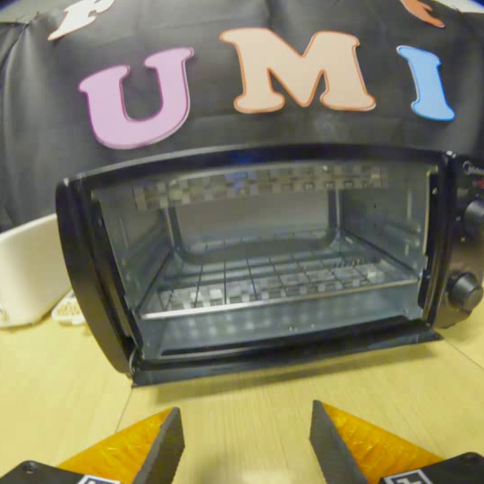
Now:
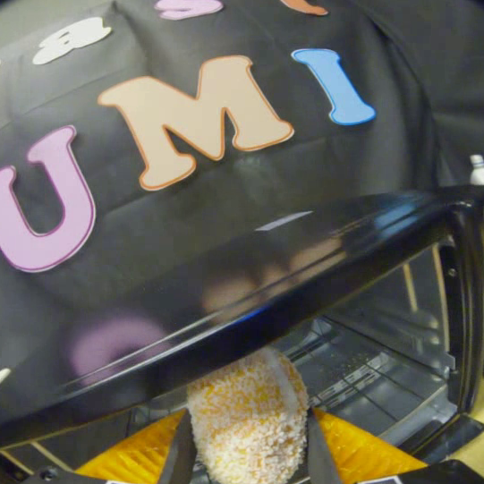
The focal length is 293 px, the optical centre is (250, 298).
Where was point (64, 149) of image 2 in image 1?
[179, 64]
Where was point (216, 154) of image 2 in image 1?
[304, 101]
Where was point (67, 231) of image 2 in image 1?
[158, 122]
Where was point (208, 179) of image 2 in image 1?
[290, 118]
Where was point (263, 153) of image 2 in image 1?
[342, 113]
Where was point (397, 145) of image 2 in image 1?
[464, 148]
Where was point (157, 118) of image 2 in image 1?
[265, 61]
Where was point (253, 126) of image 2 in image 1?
[342, 91]
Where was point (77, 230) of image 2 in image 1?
[166, 124]
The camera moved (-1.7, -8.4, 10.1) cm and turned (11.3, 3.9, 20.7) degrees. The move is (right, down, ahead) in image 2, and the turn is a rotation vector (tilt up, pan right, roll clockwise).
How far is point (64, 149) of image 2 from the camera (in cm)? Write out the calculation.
Same point in image 1: (179, 64)
Lens distortion: too large to triangulate
Depth ~ 44.1 cm
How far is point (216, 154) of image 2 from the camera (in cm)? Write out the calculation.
Same point in image 1: (304, 101)
Lens distortion: too large to triangulate
Depth ~ 53.4 cm
